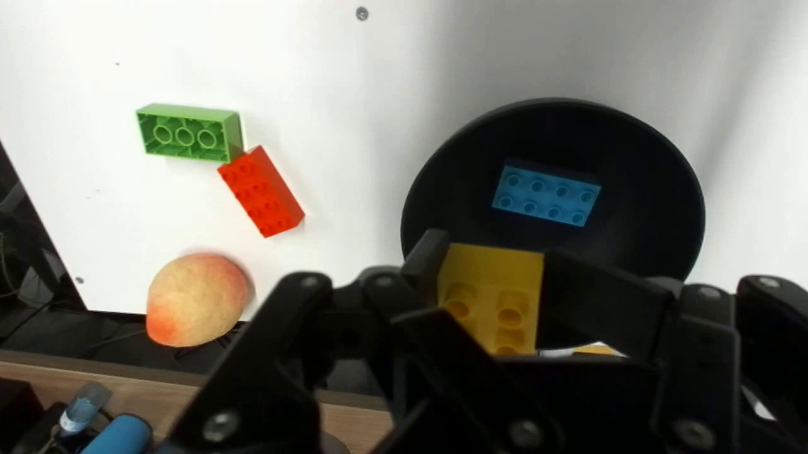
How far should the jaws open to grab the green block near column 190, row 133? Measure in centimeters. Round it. 4 cm or so.
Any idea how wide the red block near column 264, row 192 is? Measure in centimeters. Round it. 4 cm, roughly.
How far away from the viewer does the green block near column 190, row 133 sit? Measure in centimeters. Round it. Maybe 33 cm.
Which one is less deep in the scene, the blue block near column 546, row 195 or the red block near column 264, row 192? Going with the blue block.
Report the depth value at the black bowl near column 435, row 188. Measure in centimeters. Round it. 30 cm, roughly.
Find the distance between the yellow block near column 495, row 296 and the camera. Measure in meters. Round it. Approximately 0.14 m.
